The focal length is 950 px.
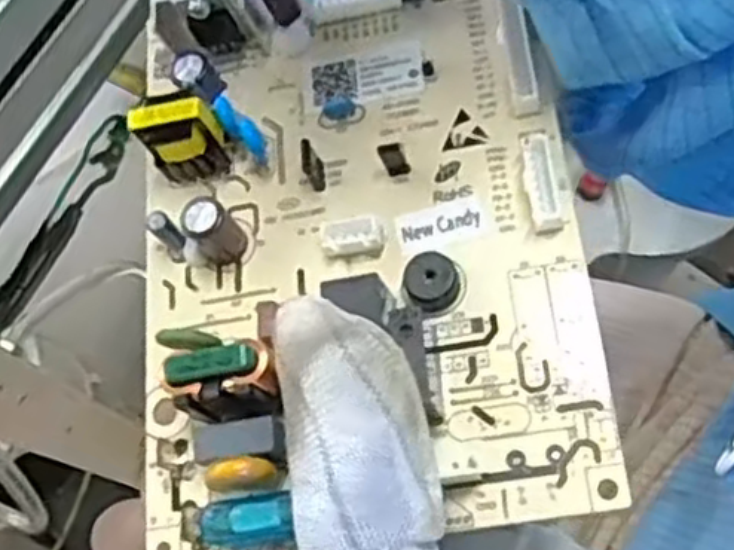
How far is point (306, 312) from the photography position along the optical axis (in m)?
0.174

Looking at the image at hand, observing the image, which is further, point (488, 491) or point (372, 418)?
point (488, 491)

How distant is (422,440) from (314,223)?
68 millimetres

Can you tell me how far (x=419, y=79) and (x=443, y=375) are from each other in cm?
7.3

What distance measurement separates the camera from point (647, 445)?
463 millimetres

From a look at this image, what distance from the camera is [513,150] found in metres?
0.214

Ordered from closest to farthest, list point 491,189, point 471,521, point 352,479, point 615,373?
point 352,479, point 471,521, point 491,189, point 615,373

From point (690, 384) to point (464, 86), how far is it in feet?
0.985

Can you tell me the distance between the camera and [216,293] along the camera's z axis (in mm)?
222

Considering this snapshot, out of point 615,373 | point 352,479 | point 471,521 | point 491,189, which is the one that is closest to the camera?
point 352,479

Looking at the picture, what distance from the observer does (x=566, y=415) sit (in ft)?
0.632

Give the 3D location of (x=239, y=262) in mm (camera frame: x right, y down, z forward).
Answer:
(-29, -3, 222)

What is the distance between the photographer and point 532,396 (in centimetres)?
19.6

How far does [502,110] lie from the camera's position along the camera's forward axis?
22.0cm

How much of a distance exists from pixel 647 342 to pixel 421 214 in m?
0.301

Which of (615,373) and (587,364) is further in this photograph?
(615,373)

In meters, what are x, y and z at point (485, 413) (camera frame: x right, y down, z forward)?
(0.024, 0.029, 0.197)

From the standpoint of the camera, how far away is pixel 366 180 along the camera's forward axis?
8.74 inches

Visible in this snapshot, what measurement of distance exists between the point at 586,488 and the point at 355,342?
0.182ft

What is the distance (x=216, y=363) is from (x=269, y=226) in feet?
0.150

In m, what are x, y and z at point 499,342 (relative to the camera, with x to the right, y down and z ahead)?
(0.028, 0.014, 0.201)

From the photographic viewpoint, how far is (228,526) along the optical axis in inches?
7.56
